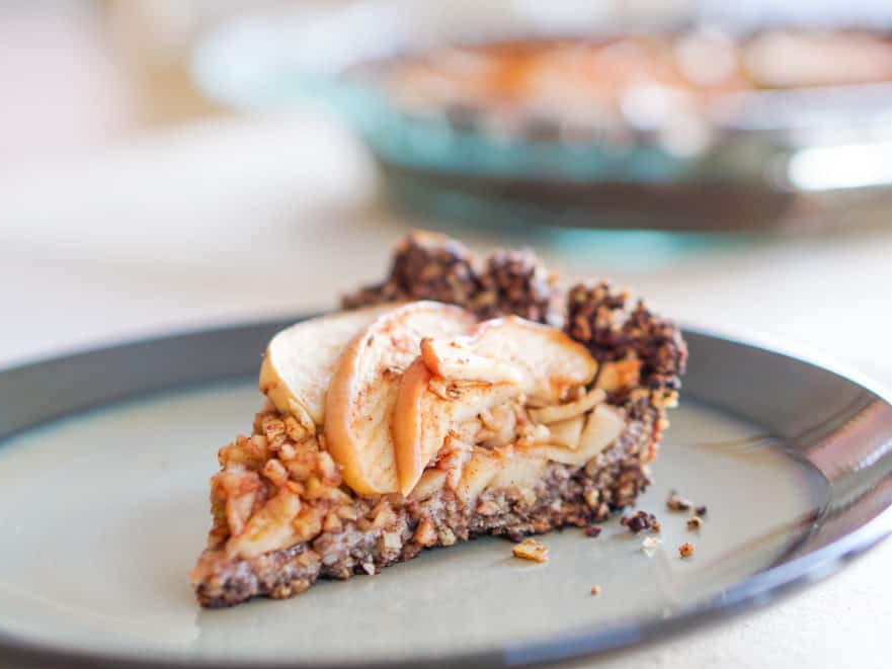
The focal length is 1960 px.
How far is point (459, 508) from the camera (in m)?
0.395
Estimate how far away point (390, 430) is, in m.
0.391
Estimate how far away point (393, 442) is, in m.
0.390
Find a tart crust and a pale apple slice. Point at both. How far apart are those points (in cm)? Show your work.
Tart crust: pixel (432, 506), depth ≈ 39.3 cm
Pale apple slice: pixel (379, 390), depth ≈ 39.7 cm
Gap across the image ≈ 2.6 cm
Depth gap = 39.7 − 39.3 = 0.4 cm
Straight-line distance = √(gap across the image² + depth gap²) = √(2.6² + 0.4²) = 2.6 cm
